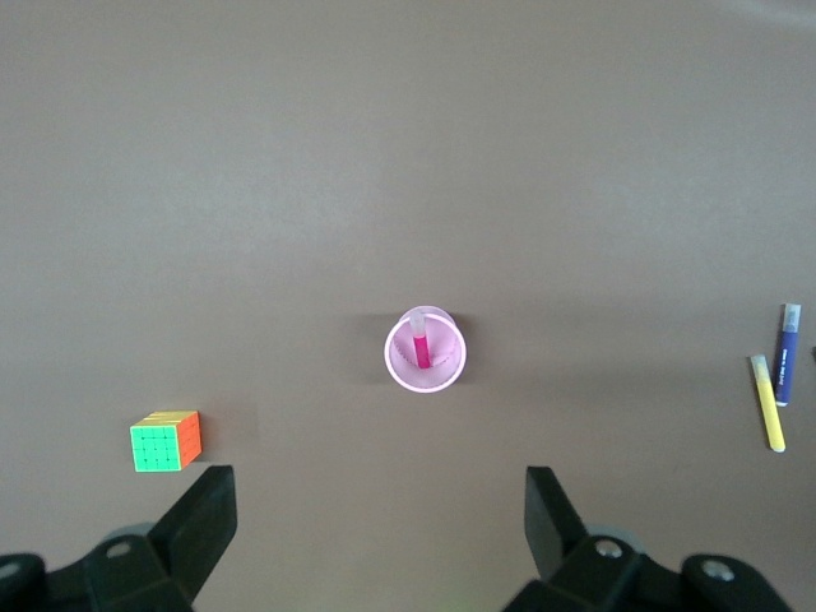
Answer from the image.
Q: how far in front of the tool tip is the pink marker, along the approach
(in centimetres) Just the number.
A: 37.0
Q: Tell me the up/down offset of the pink marker relative to the end effector's line of sight in the wrist image. (in centimetres)
A: up 1.9
Q: Left/right offset of the pink marker with respect to the end effector? (in centimetres)
A: right 1.6
